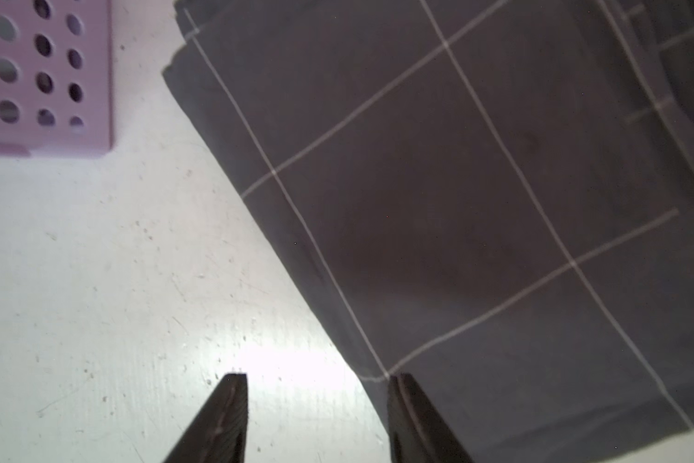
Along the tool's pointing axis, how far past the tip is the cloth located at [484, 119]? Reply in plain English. To be level with the cloth located at [484, 119], the gripper must still advance 7.1 cm.
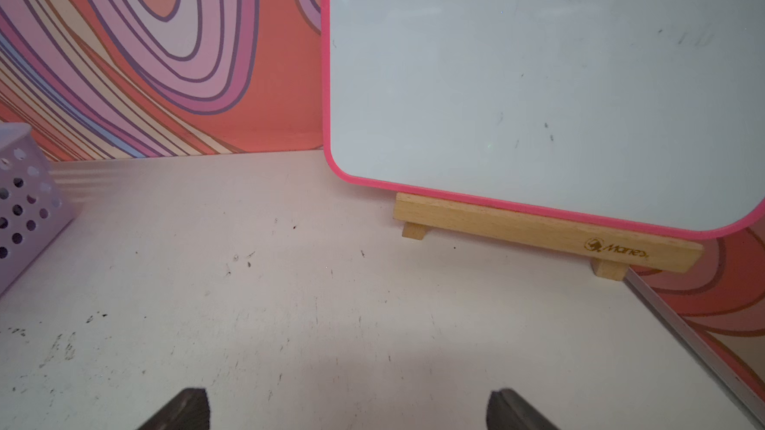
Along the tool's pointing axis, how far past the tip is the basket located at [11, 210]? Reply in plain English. To be level with the basket located at [11, 210], the gripper must still advance 14.4 cm.
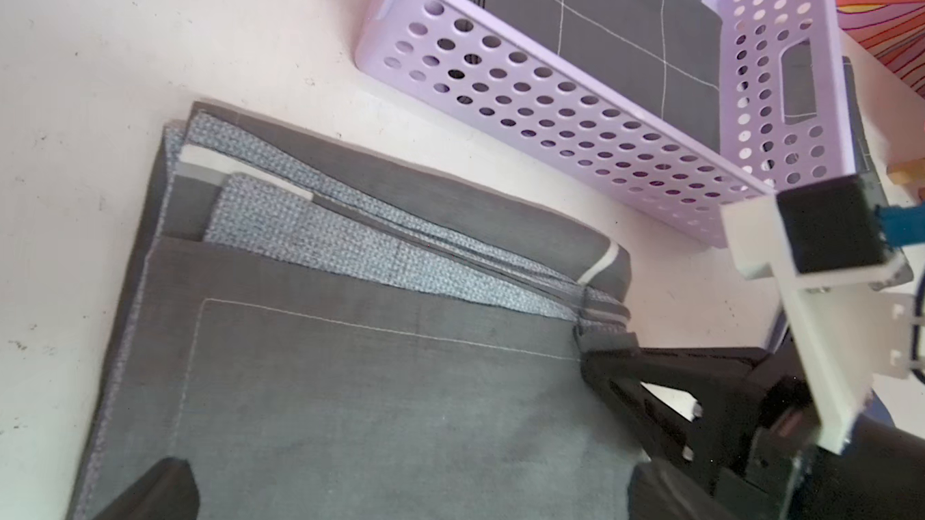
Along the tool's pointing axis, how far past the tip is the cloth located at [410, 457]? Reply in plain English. To be level with the cloth located at [410, 457], the gripper must still advance 7.3 cm.
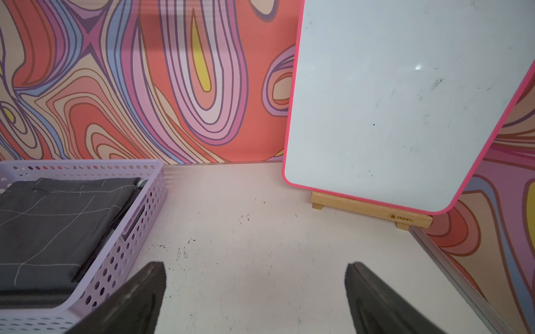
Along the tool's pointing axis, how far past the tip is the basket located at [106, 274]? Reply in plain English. To be level with the basket located at [106, 274], the gripper must still advance 8.8 cm.
